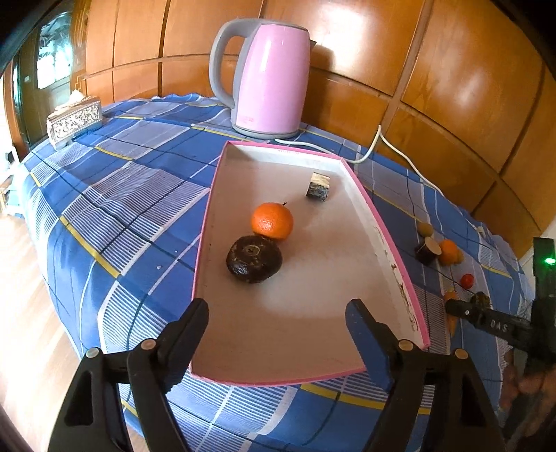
<question>Quick check: how far is the shallow pink-rimmed white cardboard tray near [379, 224] from the pink electric kettle near [267, 80], in centimetres?</question>
<answer>Close to 29.6 centimeters.</answer>
<question>How distant is the spot at pixel [220, 139] from the dark wrinkled round fruit near [253, 259], in centimetres?</question>
<answer>Best guess: 28.4 centimeters.</answer>
<question>Q: distance between the small dark cut chunk near [317, 187] and the spot at pixel [121, 320], in centimetres?</question>
<answer>It's about 24.8 centimeters.</answer>
<question>Quick one: depth of the pink electric kettle near [267, 80], in centimetres?</question>
<answer>28.9 centimeters from the camera.</answer>
<question>Determine the distance from the round orange tangerine near [271, 221] to the spot at pixel [417, 164]. [centimetres]</question>
<answer>My estimate is 49.5 centimeters.</answer>
<question>In this image, is the small dark cut chunk near [317, 187] over 10 centimeters away from the camera? Return a boolean.</question>
<answer>true</answer>
<question>Who's farther from the camera here, the shallow pink-rimmed white cardboard tray near [379, 224] or the dark wrinkled round fruit near [253, 259]?</question>
<answer>It would be the shallow pink-rimmed white cardboard tray.</answer>
